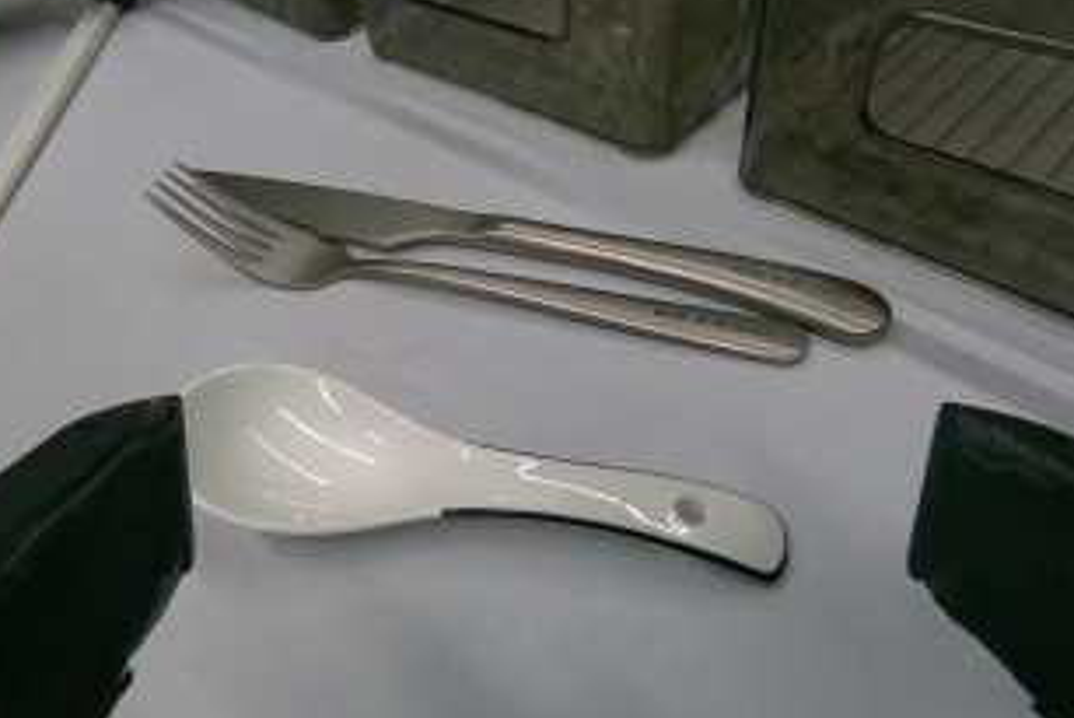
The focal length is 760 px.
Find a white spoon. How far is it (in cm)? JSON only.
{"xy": [309, 460], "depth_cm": 17.6}
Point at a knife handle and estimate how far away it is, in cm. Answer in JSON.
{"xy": [813, 299], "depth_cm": 19.0}
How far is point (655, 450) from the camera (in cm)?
17.3
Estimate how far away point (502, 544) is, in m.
0.163
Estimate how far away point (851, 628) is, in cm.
14.0
